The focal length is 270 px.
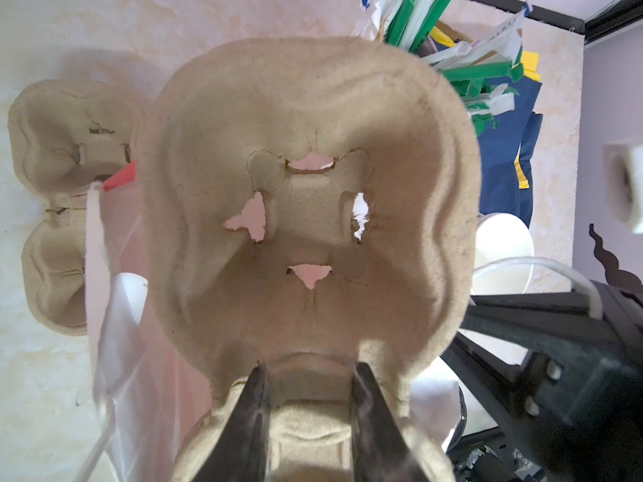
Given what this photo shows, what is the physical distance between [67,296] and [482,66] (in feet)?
1.32

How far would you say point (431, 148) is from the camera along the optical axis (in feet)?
0.30

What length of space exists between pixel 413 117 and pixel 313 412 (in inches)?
3.92

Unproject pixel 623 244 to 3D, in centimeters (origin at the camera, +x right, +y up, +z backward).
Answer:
(59.7, -0.6, -57.0)

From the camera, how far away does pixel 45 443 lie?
29.4 cm

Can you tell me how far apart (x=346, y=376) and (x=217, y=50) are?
0.11 m

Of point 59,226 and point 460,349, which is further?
point 59,226

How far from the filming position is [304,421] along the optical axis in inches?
3.73

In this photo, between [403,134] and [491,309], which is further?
[491,309]

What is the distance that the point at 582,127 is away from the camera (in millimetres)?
614

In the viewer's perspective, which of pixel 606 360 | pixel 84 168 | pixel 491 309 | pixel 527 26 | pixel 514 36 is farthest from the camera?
pixel 527 26

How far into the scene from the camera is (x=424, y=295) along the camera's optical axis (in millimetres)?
99

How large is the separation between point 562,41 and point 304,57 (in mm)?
713

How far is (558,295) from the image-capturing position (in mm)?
143

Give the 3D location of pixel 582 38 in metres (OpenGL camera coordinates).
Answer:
(0.513, 0.374, -0.544)

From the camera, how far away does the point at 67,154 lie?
24.8cm

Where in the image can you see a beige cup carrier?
[313, 188]

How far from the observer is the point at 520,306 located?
0.14 m
